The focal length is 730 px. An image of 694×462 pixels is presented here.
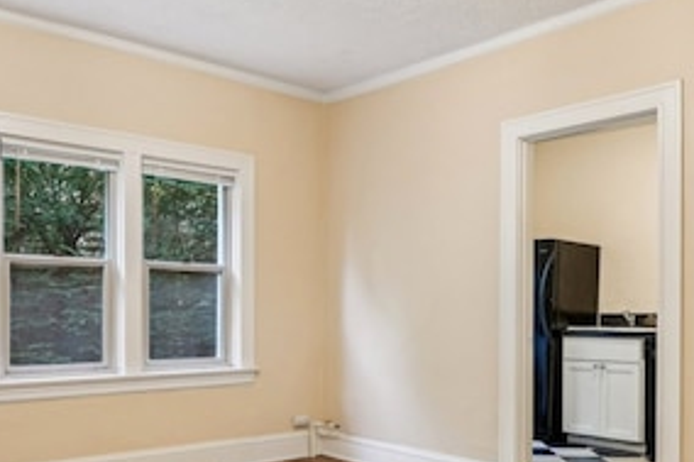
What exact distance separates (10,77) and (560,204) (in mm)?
5049

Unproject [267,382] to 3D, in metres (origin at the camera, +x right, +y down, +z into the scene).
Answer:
(-0.59, 1.12, 5.24)

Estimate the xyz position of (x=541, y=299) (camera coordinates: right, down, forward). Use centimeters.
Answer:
(167, 61, 632)

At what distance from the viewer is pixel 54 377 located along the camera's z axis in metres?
4.24

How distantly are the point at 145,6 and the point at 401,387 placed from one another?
2.88 m

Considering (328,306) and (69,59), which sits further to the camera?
(328,306)

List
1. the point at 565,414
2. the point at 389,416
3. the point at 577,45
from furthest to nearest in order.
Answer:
the point at 565,414
the point at 389,416
the point at 577,45

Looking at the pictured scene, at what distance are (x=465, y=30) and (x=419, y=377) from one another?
221 centimetres

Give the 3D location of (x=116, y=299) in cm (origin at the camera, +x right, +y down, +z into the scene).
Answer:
(-148, 45, 457)

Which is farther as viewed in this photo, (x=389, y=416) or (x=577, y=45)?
(x=389, y=416)

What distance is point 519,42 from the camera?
4545 millimetres

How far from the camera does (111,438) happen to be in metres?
4.41

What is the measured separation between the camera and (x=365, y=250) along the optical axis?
5.35 meters

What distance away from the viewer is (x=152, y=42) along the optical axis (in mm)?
4762

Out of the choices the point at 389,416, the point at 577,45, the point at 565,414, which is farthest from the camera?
the point at 565,414

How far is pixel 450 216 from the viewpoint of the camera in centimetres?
480

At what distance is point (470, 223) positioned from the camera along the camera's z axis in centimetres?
468

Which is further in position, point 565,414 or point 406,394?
point 565,414

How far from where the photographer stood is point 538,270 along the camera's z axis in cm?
645

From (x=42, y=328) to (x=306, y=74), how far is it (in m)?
2.53

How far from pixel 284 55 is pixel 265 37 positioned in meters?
0.33

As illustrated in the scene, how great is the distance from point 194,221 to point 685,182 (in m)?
3.09

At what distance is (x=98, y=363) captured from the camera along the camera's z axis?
4518 mm
